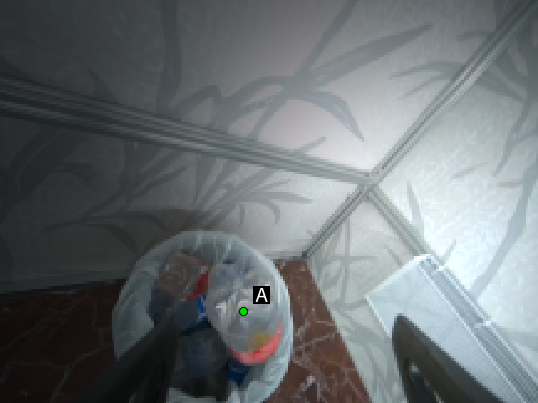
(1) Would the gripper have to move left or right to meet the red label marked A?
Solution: left
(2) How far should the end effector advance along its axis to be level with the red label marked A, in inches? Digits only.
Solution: 7.0
